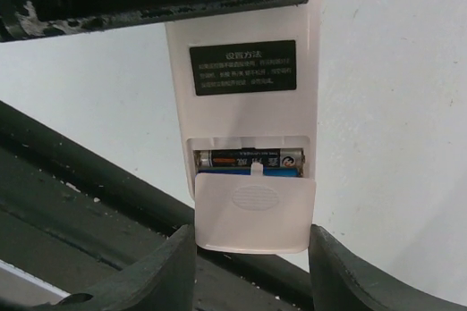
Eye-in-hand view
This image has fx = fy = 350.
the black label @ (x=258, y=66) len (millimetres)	37
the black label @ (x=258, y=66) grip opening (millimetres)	16
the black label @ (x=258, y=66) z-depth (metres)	0.124
